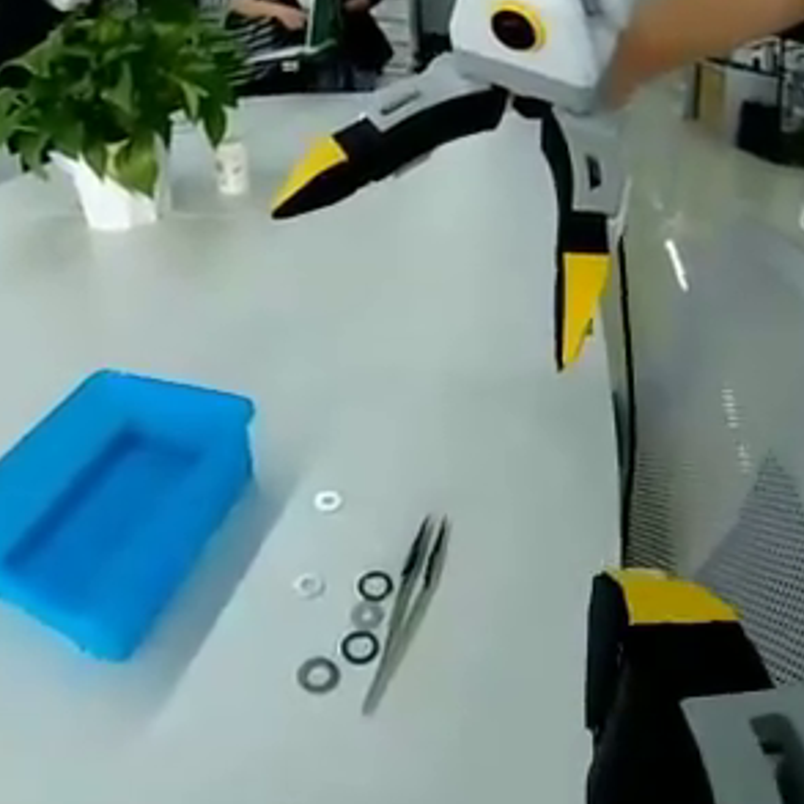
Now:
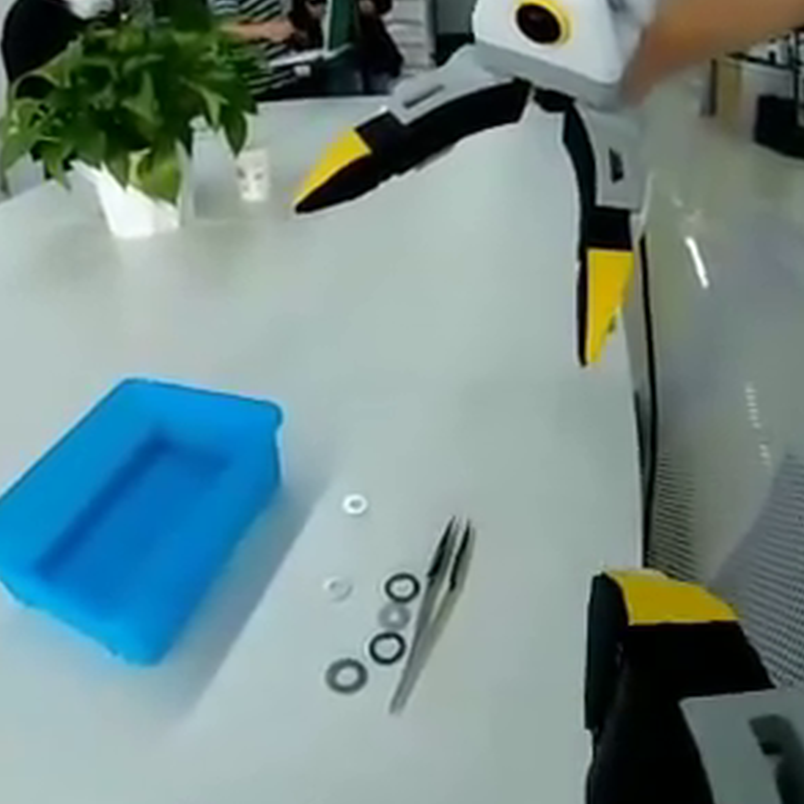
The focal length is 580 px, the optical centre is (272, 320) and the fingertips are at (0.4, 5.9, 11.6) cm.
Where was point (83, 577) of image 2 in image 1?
[53, 571]
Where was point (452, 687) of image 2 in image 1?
[427, 687]
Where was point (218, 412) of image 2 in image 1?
[190, 406]
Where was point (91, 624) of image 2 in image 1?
[60, 619]
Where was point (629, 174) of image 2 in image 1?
[607, 179]
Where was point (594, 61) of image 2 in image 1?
[570, 67]
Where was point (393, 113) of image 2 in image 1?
[371, 120]
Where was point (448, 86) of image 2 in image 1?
[425, 93]
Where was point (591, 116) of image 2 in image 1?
[568, 122]
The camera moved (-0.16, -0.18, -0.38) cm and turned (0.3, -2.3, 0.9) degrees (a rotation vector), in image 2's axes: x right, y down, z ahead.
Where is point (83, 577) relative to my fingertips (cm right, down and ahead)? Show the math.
Same point in image 1: (53, 571)
Lens distortion: too large to triangulate
Estimated depth: about 29.9 cm
Right of the camera: about -10.9 cm
Down from the camera: about 14.8 cm
Offset = (right, down, depth) - fingertips = (-10.9, 14.8, 29.9) - (0.4, 5.9, 11.6) = (-11.3, 8.9, 18.3) cm
If I closed now, would that point be between the fingertips? no
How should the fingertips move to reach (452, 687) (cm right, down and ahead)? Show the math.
Same point in image 1: (427, 687)
Lens distortion: too large to triangulate
Estimated depth: about 21.5 cm
Right of the camera: about 8.2 cm
Down from the camera: about 16.6 cm
Offset = (right, down, depth) - fingertips = (8.2, 16.6, 21.5) - (0.4, 5.9, 11.6) = (7.8, 10.7, 9.9) cm
If I closed now, would that point be between the fingertips? no
